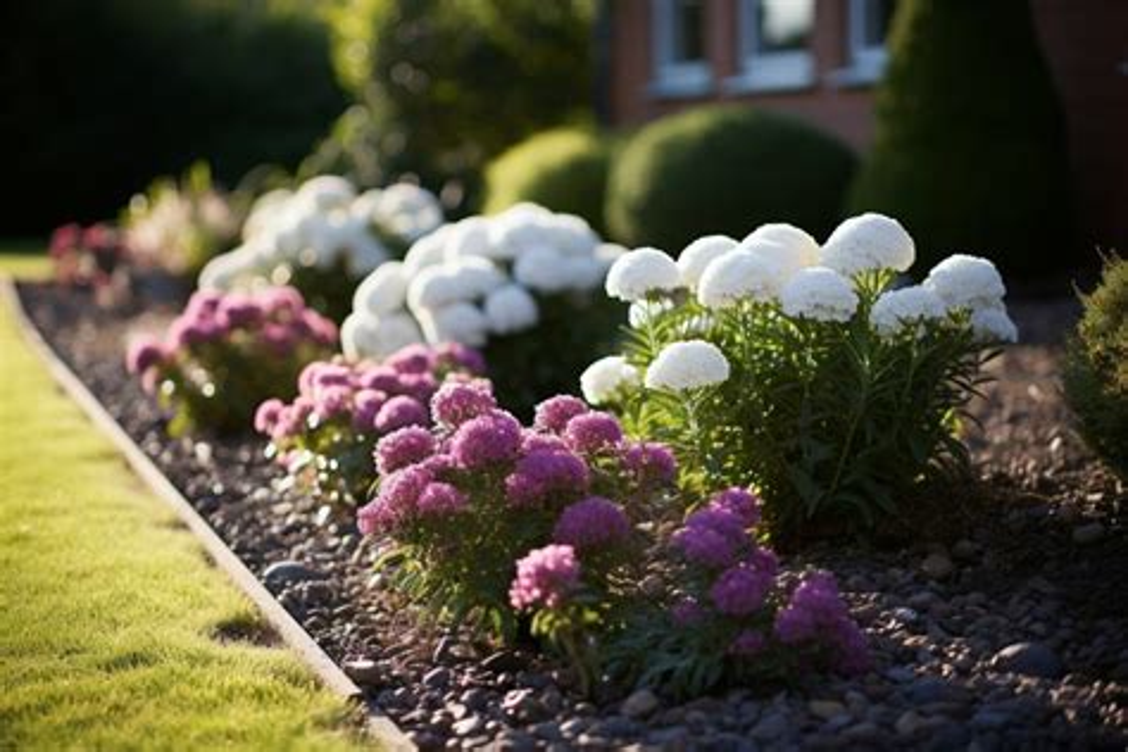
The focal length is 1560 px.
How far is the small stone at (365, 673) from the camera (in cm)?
441.8
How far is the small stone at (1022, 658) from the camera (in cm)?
428.1
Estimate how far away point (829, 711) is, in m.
3.908
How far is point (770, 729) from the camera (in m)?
3.818
